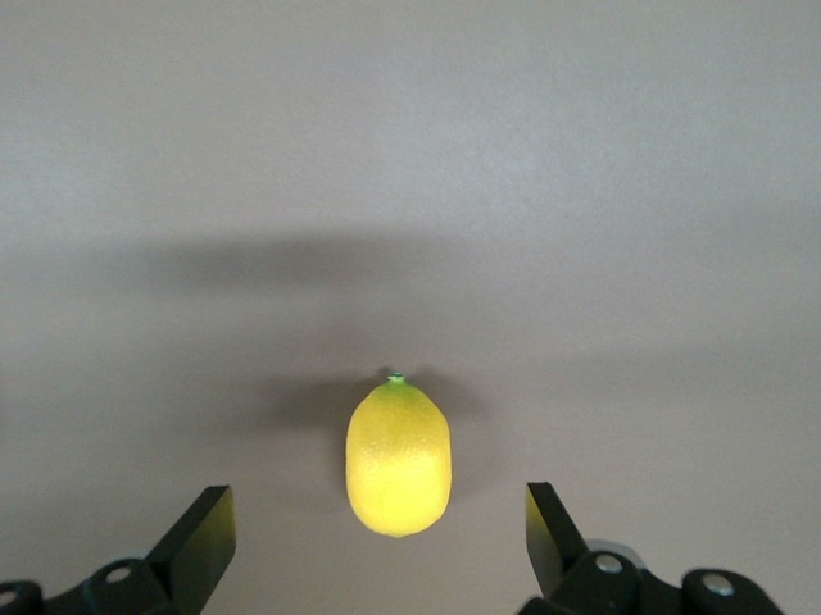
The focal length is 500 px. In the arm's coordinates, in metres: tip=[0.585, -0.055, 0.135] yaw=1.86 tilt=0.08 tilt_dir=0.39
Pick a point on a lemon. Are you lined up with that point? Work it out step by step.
Lemon: pixel (398, 447)
Going straight down, the gripper lands at: (390, 382)
Offset right in the image ≈ 0.005 m
Offset up in the image ≈ -0.023 m
Image right, in the arm's axes = (cos(yaw), sin(yaw)) = (cos(1.86), sin(1.86)) = (-0.285, 0.958)
Image up, in the arm's axes = (-sin(yaw), cos(yaw)) = (-0.958, -0.285)
Move = offset right · image right + offset up · image up = 0.005 · (-0.285, 0.958) + (-0.023) · (-0.958, -0.285) = (0.021, 0.011) m
New position = tip + move = (0.585, -0.055) + (0.021, 0.011) = (0.606, -0.044) m
Length of the move = √(0.021² + 0.011²) = 0.024 m
Lined up (within 0.02 m)? 0.024 ≥ 0.02, so no
